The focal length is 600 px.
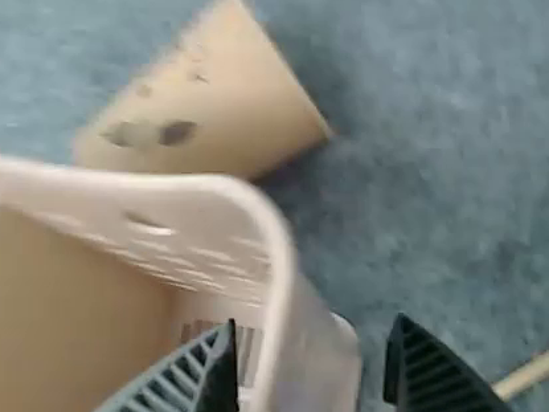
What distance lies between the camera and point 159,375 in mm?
103

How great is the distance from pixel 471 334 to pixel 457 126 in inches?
3.12

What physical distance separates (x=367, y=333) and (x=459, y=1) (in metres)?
0.13

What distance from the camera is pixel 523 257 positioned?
0.733 feet

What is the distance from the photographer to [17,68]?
0.31 metres

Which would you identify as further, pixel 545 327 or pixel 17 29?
pixel 17 29

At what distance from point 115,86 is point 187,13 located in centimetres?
5.0

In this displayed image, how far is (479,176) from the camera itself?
0.23 m

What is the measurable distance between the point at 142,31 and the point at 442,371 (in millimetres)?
248

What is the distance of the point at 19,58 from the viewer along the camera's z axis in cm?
31.2

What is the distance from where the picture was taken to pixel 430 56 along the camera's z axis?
238mm

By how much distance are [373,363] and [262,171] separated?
0.09m

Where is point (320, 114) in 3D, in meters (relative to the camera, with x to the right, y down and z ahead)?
(0.019, -0.036, 0.242)

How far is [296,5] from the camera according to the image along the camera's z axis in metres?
0.26

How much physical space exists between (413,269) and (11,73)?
223 mm

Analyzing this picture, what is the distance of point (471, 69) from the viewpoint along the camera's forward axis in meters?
0.23

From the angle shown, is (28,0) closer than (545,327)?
No

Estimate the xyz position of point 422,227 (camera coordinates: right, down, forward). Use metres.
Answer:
(0.057, 0.008, 0.230)

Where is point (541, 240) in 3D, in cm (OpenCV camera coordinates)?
(10.0, 1.3, 22.3)

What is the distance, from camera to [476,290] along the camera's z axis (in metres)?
0.23
